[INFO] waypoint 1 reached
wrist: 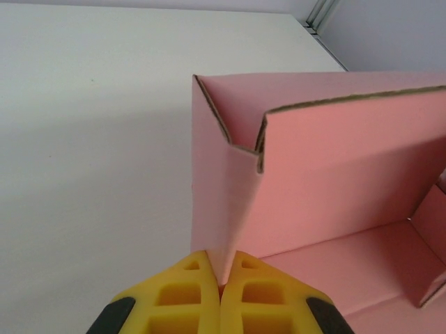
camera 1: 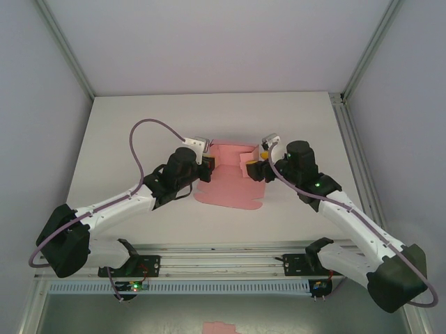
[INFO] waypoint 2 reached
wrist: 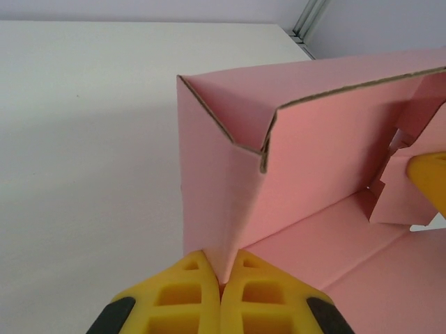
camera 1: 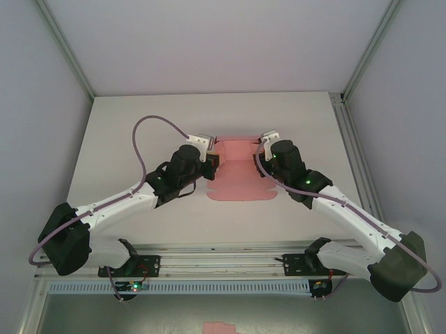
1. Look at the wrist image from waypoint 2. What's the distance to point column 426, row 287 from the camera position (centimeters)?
15.8 cm.
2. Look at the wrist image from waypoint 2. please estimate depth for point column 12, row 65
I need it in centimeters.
35.2 cm.
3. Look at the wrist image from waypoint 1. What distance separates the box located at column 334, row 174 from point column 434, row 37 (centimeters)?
58.9 cm.
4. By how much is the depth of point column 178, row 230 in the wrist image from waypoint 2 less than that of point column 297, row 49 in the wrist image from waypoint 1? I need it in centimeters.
28.9 cm.
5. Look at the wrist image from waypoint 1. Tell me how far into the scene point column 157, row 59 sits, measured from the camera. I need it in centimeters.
41.9 cm.
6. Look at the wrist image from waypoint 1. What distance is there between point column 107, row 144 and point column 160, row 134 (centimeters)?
6.3 cm.
